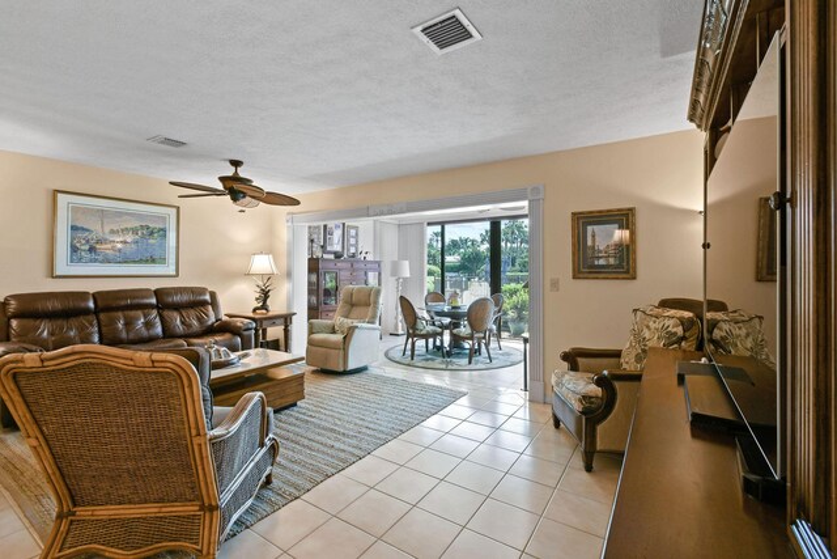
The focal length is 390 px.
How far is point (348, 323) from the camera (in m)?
5.195
